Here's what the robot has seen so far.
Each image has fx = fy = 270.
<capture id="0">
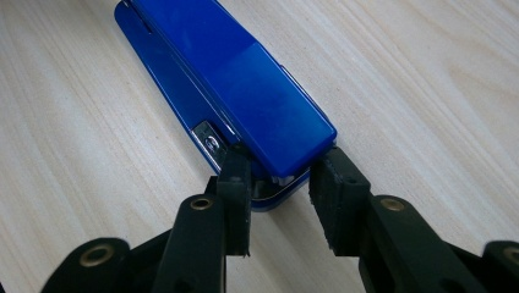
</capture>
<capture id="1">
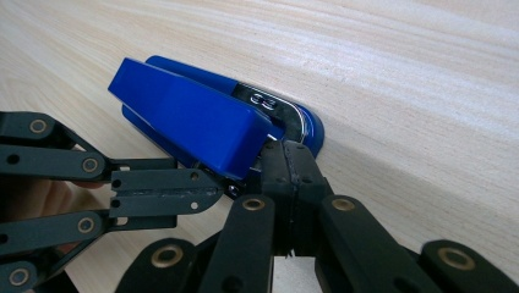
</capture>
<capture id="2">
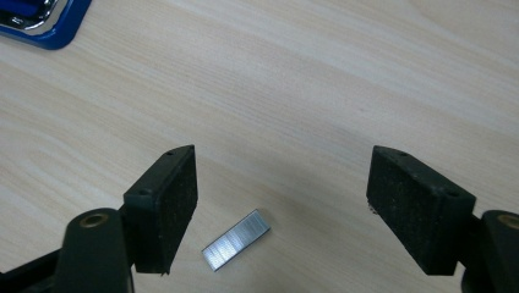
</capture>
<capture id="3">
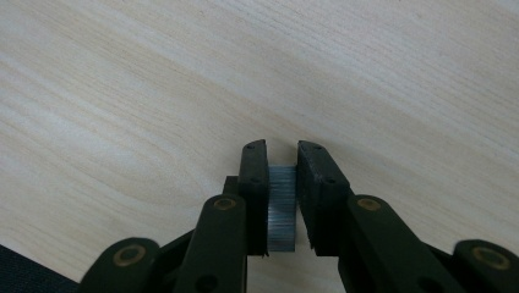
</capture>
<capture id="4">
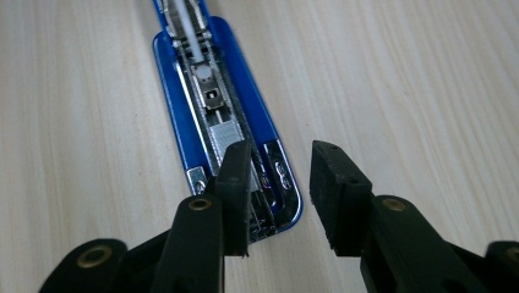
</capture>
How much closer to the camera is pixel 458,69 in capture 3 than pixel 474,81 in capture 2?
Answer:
1.6 inches
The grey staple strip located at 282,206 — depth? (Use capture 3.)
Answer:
3.7 inches
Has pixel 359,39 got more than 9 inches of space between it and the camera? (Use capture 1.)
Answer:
No
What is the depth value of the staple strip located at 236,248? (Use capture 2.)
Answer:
5.5 inches
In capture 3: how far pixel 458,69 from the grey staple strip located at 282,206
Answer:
3.7 inches
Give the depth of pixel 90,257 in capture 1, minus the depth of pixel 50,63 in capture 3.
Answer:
2.5 inches
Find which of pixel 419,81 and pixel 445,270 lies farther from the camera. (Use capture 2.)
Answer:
Pixel 419,81
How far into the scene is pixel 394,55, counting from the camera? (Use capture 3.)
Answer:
4.3 inches
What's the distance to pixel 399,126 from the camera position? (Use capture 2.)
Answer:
5.9 inches
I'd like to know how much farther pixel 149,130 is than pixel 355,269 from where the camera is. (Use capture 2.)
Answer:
0.9 inches
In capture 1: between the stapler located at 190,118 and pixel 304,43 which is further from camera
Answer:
Pixel 304,43
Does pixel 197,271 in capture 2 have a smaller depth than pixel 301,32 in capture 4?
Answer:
Yes
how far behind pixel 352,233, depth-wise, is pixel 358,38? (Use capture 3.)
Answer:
1.7 inches
